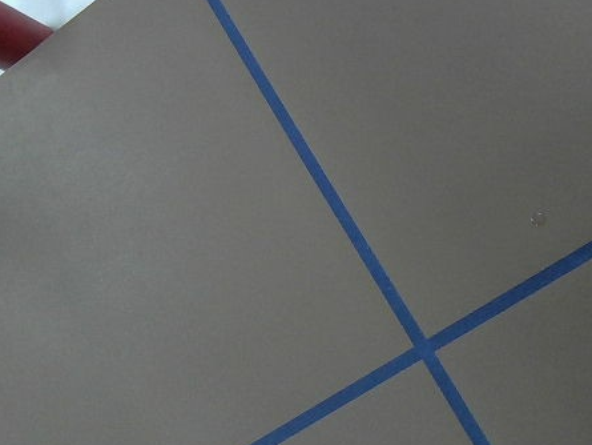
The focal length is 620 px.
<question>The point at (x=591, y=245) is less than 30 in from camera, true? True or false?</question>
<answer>True</answer>
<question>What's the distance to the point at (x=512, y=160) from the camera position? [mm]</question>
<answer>431 mm</answer>
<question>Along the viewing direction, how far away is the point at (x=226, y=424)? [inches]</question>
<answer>19.0 in</answer>
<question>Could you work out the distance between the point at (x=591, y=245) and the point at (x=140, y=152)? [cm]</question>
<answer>35.6 cm</answer>
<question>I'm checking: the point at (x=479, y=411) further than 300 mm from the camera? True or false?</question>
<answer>True</answer>
